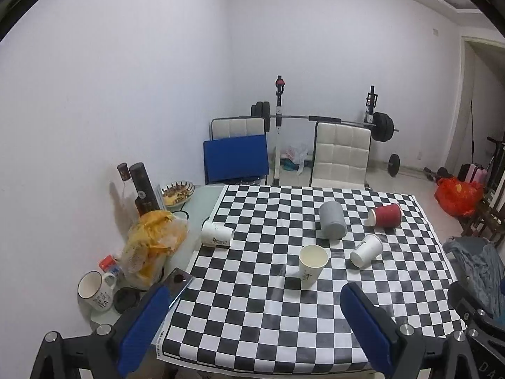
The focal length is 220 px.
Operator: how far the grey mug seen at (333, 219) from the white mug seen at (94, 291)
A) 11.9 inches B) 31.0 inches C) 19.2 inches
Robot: B)
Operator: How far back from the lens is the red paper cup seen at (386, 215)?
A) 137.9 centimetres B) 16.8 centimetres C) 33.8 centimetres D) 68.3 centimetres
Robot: D)
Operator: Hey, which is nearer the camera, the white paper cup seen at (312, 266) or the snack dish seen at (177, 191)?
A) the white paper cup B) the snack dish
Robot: A)
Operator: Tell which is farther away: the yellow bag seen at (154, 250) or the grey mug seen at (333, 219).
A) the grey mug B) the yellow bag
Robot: A)
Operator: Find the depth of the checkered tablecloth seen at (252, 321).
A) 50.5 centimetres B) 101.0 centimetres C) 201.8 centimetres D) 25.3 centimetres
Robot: A)
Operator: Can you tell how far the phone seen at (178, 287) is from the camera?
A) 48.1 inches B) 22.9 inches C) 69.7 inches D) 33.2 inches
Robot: B)
